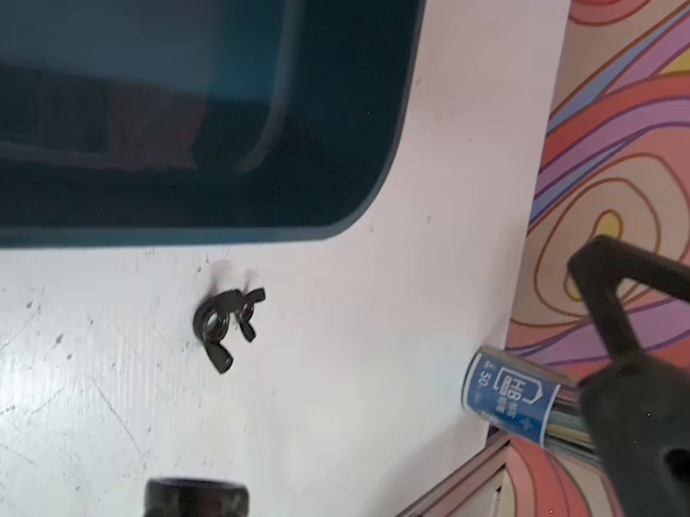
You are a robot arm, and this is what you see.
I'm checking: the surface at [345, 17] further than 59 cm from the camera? no
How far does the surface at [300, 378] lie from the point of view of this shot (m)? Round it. 0.34 m
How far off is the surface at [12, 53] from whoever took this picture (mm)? 157 mm
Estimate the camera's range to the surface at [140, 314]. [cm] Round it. 23 cm
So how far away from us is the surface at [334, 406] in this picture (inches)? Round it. 15 in
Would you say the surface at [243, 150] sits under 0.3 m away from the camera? yes
